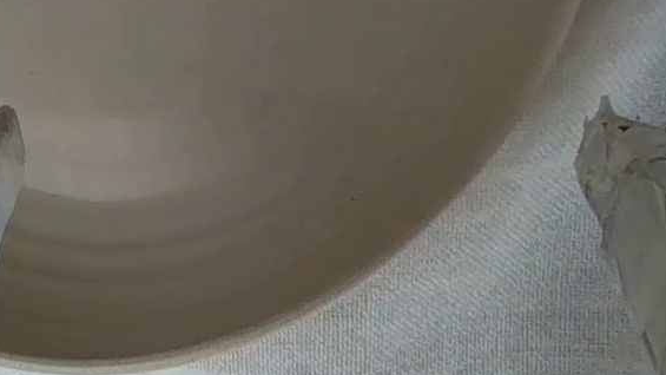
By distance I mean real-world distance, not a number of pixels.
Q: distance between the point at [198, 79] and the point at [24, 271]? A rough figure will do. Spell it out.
six centimetres
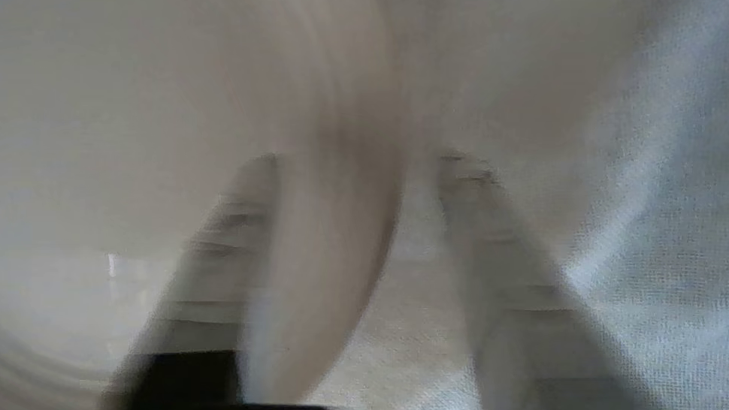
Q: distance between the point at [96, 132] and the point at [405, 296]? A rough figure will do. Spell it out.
ten centimetres
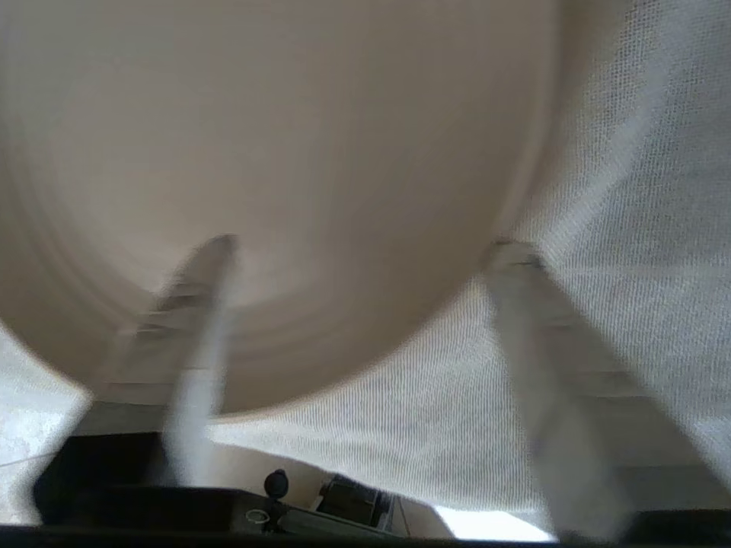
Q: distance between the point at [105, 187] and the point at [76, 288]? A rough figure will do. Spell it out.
three centimetres
